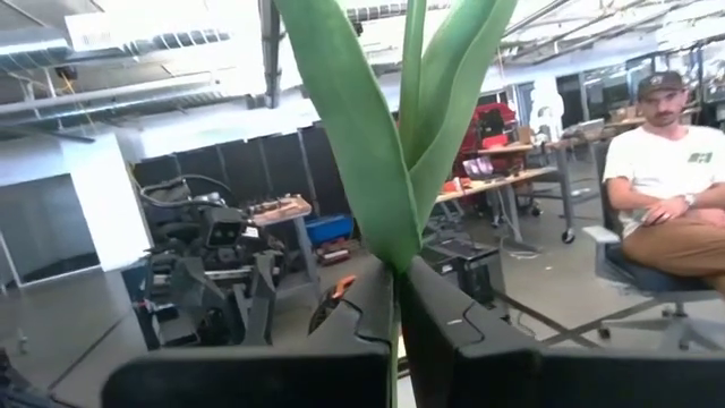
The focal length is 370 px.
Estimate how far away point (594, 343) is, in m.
1.991
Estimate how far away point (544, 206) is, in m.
4.502
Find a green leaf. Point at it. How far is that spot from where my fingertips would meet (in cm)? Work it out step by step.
Where the fingertips would meet: at (399, 268), depth ≈ 10.9 cm
Green leaf: at (341, 84), depth ≈ 8.9 cm
Forward = object depth - fingertip depth = 8.9 - 10.9 = -2.0 cm
Right of the fingertips ≈ -1.6 cm
Down from the fingertips ≈ -4.8 cm
Total distance = √(forward² + right² + down²) = √((-2.0)² + (-1.6)² + (-4.8)²) = 5.4 cm
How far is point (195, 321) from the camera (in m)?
2.694
